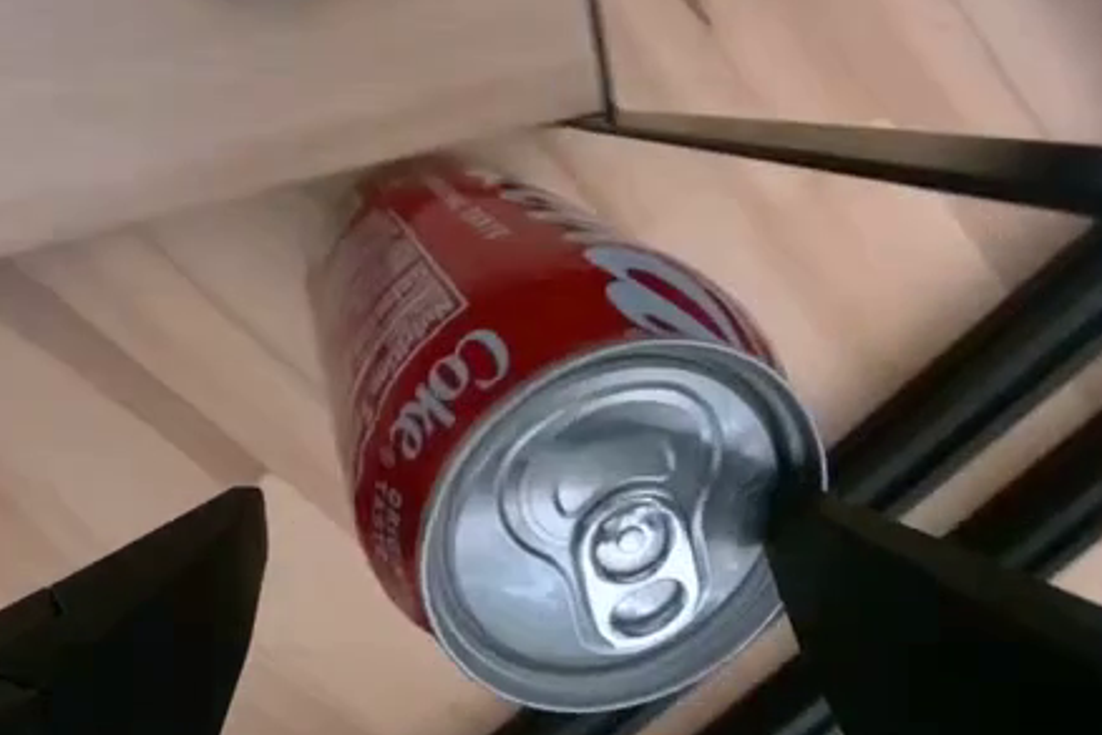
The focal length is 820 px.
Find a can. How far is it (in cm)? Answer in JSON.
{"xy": [582, 436], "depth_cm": 9.6}
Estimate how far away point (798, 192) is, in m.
0.212
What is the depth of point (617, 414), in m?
0.096
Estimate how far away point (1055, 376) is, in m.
0.214
